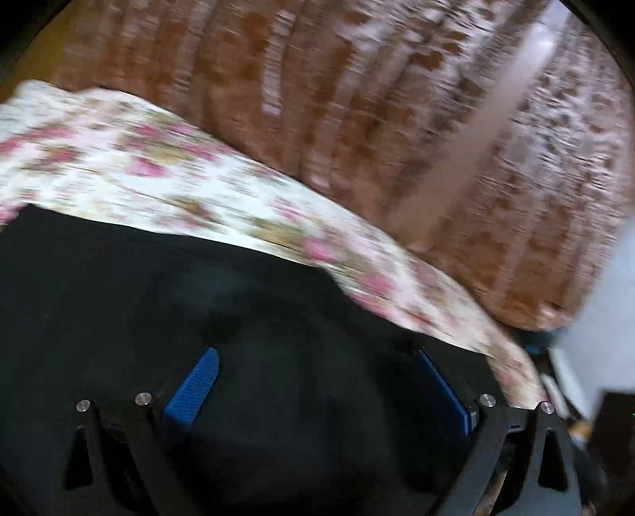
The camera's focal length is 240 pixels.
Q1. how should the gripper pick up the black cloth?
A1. pinch a raised fold or an edge of it gently between the fingers, then lift slowly so it doesn't drag the fabric underneath.

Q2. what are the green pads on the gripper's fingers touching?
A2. the pads are actually blue, not green, and they're down by the black cloth.

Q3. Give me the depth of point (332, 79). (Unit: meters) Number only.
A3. 0.346

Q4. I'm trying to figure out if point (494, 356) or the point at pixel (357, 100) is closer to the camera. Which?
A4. point at pixel (357, 100)

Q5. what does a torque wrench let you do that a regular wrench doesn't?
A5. it lets you tighten a bolt to a specific torque, so it's not too loose or too tight.

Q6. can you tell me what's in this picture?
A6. a black cloth lies on white floral fabric, with a shiny brown patterned covering behind it and a gripper's dark fingers with blue pads at the bottom.

